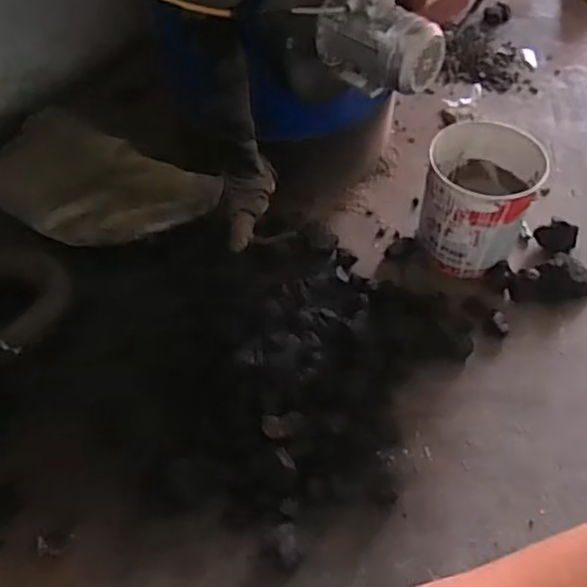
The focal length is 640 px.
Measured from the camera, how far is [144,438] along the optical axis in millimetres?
1536

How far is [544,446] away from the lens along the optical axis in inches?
60.56

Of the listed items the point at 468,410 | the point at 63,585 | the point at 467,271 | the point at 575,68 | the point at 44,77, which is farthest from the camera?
the point at 575,68

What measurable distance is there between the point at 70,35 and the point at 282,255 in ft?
3.99

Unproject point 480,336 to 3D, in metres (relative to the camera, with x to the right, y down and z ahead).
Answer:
(0.497, 0.115, 1.707)

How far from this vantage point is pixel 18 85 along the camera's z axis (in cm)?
222.4

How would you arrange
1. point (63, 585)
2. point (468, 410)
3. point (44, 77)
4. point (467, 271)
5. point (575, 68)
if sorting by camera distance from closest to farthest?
point (63, 585) < point (468, 410) < point (467, 271) < point (44, 77) < point (575, 68)

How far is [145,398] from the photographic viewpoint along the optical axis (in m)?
1.58

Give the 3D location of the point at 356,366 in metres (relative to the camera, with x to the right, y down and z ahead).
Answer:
(0.161, 0.186, 1.628)

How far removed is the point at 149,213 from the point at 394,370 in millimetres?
843

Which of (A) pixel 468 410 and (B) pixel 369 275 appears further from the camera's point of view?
(B) pixel 369 275

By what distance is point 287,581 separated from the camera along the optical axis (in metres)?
1.33

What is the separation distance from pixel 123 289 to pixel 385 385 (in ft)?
2.38

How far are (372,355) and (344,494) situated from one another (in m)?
0.37

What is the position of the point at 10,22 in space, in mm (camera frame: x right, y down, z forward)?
(-923, -884, 2083)

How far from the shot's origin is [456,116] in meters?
2.26

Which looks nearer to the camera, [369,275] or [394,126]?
[369,275]

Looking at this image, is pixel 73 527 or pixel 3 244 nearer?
pixel 73 527

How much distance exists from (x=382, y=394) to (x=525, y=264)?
2.158 ft

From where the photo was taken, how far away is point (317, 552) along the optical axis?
1.38 meters

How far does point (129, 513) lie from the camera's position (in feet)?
4.80

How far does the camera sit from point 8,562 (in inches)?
54.39

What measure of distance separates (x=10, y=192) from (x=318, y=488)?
52.55 inches
